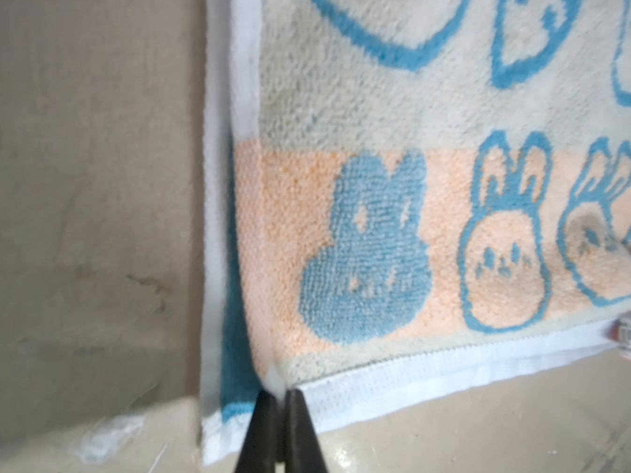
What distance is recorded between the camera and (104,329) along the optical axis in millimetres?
77

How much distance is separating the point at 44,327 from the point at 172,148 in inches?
2.02

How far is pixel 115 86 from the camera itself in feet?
0.21

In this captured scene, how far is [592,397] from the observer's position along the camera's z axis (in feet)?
0.79

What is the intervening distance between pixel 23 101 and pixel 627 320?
0.27m

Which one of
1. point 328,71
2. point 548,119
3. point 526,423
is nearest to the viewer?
point 328,71

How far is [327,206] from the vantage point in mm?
91

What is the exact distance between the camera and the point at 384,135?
91 mm

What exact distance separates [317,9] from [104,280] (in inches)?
3.16

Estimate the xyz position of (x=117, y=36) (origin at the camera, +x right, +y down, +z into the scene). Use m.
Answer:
(-0.041, -0.039, 0.060)

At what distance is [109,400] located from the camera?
0.274ft

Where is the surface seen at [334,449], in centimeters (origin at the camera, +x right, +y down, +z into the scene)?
(0.7, 8.2, 13.4)

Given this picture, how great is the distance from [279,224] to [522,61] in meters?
0.09

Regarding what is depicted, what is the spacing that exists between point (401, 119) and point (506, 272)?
3.15 inches

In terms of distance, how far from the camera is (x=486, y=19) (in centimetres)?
9.5

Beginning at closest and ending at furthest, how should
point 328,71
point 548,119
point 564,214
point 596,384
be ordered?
point 328,71 → point 548,119 → point 564,214 → point 596,384

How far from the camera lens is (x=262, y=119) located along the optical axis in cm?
7.6

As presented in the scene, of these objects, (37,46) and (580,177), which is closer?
(37,46)

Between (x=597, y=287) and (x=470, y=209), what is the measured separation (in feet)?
0.34

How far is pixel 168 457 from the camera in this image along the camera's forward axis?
9.8 centimetres

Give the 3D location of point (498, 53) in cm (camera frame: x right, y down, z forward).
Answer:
(5.5, -5.2, 10.1)

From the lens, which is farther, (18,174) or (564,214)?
(564,214)
